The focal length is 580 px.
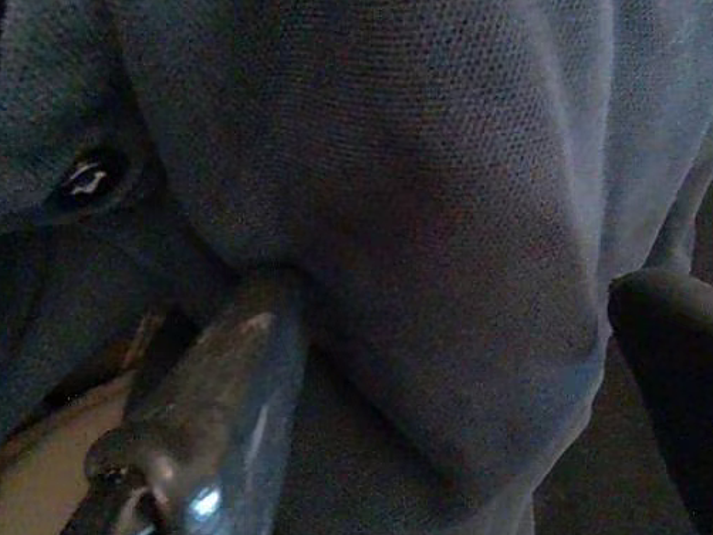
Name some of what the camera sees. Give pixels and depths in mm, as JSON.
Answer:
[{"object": "shirt", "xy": [399, 119], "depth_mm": 68}]

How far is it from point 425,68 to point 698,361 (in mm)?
54

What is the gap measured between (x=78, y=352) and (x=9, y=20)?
0.069 meters

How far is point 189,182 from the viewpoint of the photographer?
0.272 feet

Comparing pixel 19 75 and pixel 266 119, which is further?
pixel 266 119

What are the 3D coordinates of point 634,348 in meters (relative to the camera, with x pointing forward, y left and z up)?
(0.091, -0.045, -0.013)

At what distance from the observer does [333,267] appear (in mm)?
89

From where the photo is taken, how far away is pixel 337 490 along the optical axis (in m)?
0.114

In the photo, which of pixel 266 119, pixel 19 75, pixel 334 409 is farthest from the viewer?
pixel 334 409

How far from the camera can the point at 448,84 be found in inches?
2.57

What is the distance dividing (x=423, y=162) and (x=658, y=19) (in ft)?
0.179

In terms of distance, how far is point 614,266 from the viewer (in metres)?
0.109

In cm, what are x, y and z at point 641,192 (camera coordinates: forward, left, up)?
(10.6, -5.4, 1.4)

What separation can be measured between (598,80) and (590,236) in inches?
0.97

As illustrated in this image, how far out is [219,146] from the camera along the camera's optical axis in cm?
7.9

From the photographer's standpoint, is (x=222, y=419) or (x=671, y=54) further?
(x=671, y=54)

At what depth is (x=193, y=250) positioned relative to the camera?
0.100 metres

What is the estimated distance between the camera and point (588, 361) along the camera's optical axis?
9.9cm
